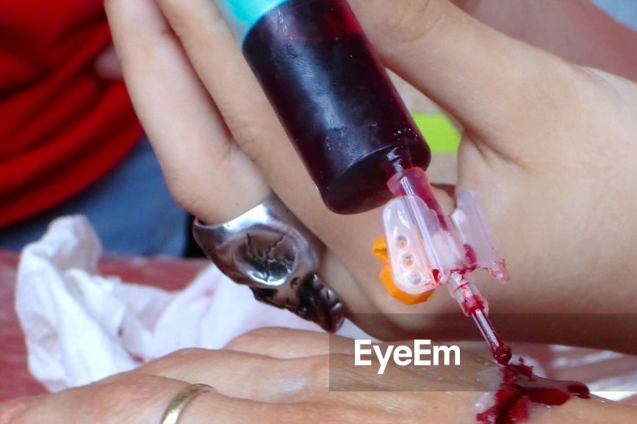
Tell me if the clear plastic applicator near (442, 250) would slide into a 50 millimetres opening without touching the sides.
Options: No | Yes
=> Yes
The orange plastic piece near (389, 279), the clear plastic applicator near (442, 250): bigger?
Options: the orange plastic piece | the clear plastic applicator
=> the clear plastic applicator
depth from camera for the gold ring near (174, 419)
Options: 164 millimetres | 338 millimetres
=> 338 millimetres
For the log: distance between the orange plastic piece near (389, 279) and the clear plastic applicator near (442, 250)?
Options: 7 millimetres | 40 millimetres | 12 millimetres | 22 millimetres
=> 22 millimetres
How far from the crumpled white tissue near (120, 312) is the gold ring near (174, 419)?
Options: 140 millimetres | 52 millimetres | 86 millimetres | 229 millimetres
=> 140 millimetres
